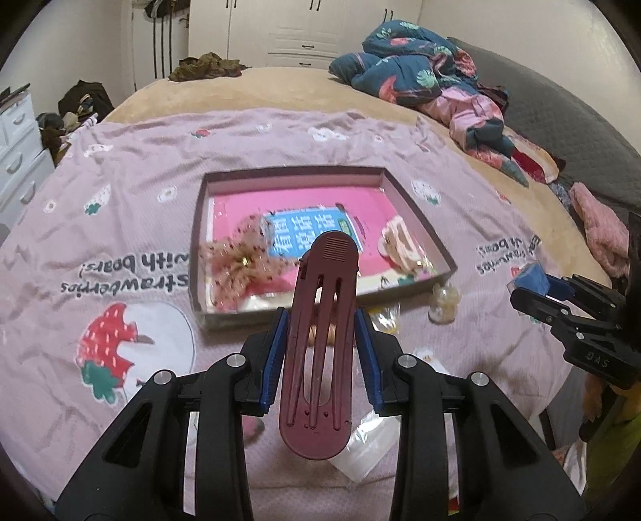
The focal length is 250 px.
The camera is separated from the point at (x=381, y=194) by 414 millimetres.
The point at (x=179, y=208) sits 309 millimetres from the camera.
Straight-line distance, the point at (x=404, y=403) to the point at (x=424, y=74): 1221 millimetres.
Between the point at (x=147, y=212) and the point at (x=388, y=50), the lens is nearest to the point at (x=147, y=212).
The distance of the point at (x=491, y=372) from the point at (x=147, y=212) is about 503 millimetres.
